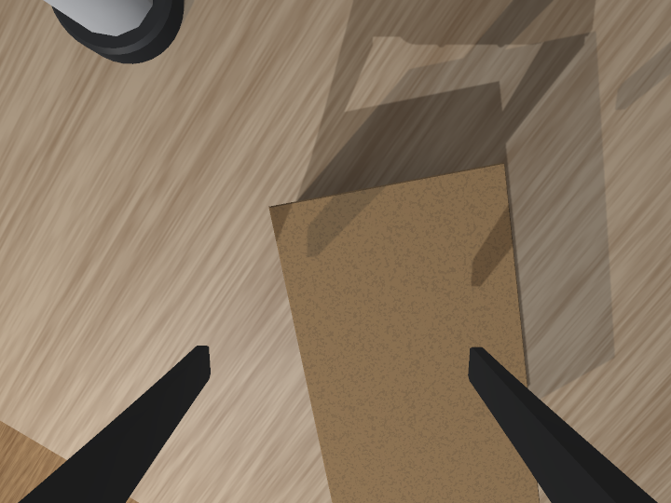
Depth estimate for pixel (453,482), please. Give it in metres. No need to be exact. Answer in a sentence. The depth of pixel (453,482) is 0.20 m.
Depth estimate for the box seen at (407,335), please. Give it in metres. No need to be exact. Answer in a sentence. The depth of the box seen at (407,335) is 0.18 m.
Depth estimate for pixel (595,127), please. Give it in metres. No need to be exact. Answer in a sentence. The depth of pixel (595,127) is 0.26 m.
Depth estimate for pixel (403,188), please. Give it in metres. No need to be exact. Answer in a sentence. The depth of pixel (403,188) is 0.17 m.
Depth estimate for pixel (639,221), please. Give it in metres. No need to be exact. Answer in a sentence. The depth of pixel (639,221) is 0.27 m.
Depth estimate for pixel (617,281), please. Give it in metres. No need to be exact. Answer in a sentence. The depth of pixel (617,281) is 0.28 m.
